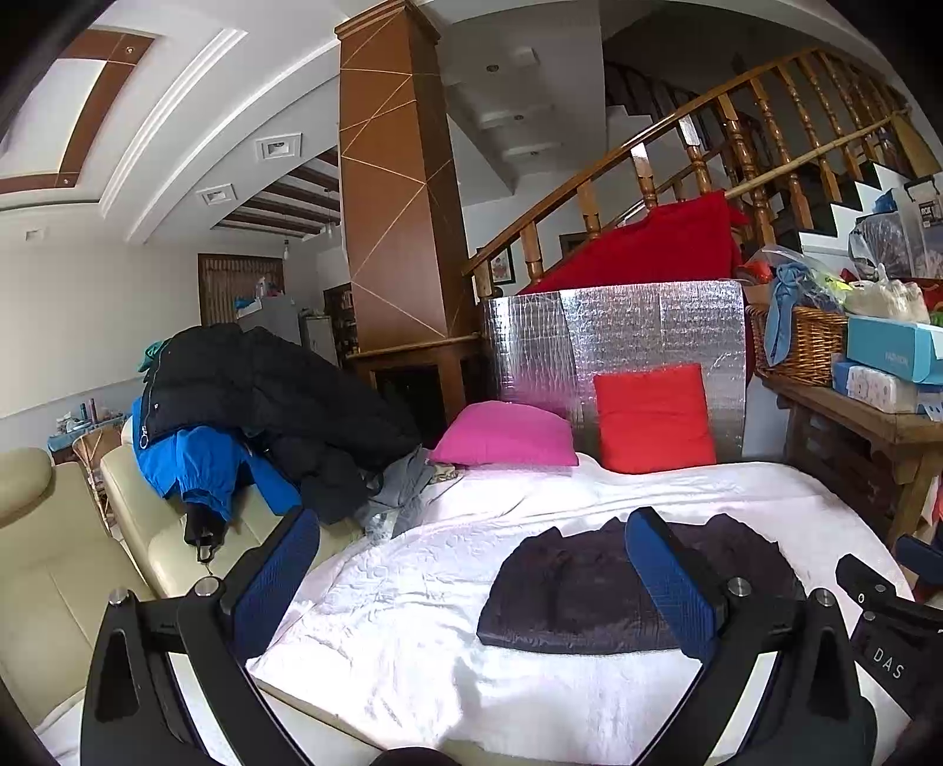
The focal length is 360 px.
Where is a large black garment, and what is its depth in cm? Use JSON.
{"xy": [561, 594], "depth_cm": 49.4}
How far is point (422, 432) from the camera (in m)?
1.32
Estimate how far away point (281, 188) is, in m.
2.90
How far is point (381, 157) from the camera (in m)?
1.13
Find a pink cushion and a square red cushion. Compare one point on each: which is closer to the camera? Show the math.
Pink cushion: pixel (489, 432), depth: about 98.4 cm
Square red cushion: pixel (653, 416), depth: about 108.8 cm
Comparison: 98.4 < 108.8
Closer to the camera: pink cushion
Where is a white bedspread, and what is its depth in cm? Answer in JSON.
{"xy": [375, 642], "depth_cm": 49.8}
